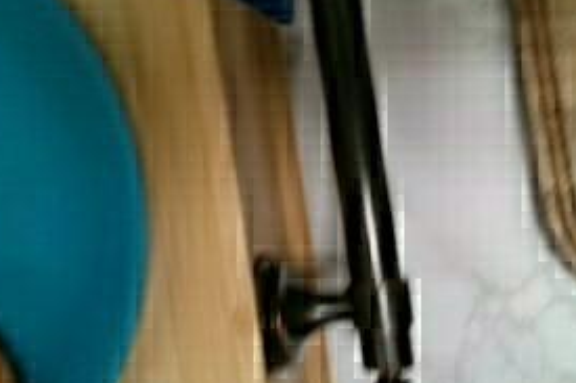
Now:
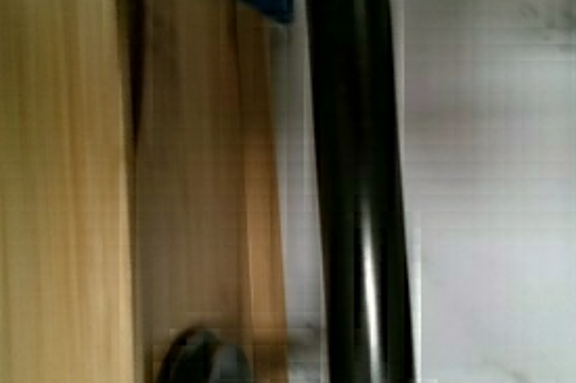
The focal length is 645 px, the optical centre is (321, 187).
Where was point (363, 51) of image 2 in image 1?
[355, 79]
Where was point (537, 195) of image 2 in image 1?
[479, 155]
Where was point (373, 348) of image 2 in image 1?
[373, 249]
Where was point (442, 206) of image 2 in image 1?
[416, 167]
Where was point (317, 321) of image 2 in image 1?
[334, 251]
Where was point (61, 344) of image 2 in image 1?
[210, 255]
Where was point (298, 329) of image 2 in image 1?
[324, 260]
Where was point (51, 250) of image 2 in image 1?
[199, 207]
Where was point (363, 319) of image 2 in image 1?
[368, 236]
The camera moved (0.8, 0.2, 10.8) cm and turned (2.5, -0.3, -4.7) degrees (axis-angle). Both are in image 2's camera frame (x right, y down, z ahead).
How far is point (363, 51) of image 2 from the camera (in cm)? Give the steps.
In image 1: (355, 79)
Lens distortion: small
With the camera's turn undone = (355, 79) rotated by (-2.5, 0.3, 4.7) degrees = (366, 111)
Shift in y = 111 - 51 = 60 px
Pixels from centre = 111 - 187 = -76 px
Depth = (focal length * move down - pixels from centre * move ahead) / shift = (645 * 0.2 - (-76) * 10.8) / 60 = (129 - (-820.8)) / 60 = 949.8 / 60 = 15.8 cm
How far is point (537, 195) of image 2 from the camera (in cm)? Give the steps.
In image 1: (479, 155)
Lens distortion: small
With the camera's turn undone = (479, 155) rotated by (-2.5, 0.3, 4.7) degrees = (483, 196)
Shift in x = 483 - 537 = -54 px
Pixels from centre = 483 - 321 = 162 px
Depth = (focal length * move right - pixels from centre * move ahead) / shift = (645 * 0.8 - 162 * 10.8) / (-54) = (516 - 1749.6) / (-54) = -1233.6 / (-54) = 22.8 cm
